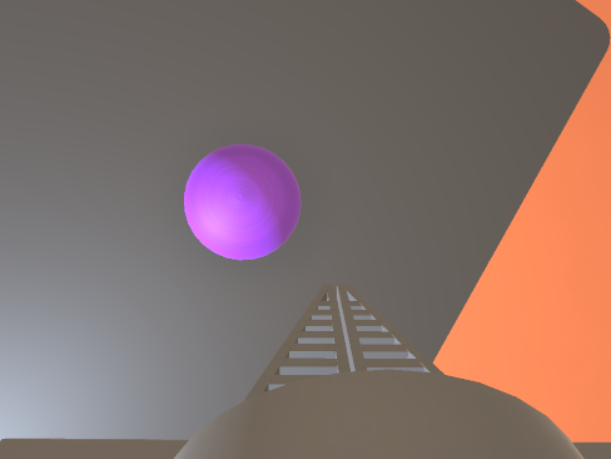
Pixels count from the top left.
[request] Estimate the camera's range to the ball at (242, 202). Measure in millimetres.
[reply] 173mm
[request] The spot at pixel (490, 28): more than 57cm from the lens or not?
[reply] Nope
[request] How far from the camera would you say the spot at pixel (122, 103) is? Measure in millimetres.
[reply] 231mm
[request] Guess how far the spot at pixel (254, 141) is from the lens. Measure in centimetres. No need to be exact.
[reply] 24cm
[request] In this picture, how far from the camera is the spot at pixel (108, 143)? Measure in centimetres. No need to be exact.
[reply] 23cm
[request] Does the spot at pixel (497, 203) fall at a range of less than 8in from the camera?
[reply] Nope
